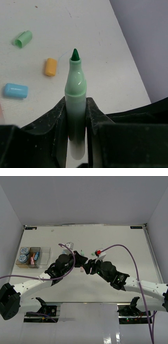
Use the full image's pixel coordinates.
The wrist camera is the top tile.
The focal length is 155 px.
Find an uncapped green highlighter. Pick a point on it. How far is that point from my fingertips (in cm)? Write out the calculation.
Where the fingertips would meet: at (78, 100), depth ≈ 14.9 cm
Uncapped green highlighter: at (75, 90), depth ≈ 9.8 cm
Forward = object depth − fingertip depth = 9.8 − 14.9 = -5.1 cm
Right of the fingertips ≈ 0.0 cm
Down from the fingertips ≈ -1.2 cm
Distance = √(forward² + right² + down²) = √((-5.1)² + 0.0² + (-1.2)²) = 5.2 cm
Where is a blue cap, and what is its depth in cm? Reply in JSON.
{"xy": [15, 90], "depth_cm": 28.2}
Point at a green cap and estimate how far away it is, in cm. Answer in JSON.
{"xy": [23, 38], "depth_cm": 31.9}
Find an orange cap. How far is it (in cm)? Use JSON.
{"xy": [50, 67], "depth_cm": 34.8}
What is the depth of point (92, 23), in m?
0.534
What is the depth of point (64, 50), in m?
0.413
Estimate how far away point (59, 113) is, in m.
0.099
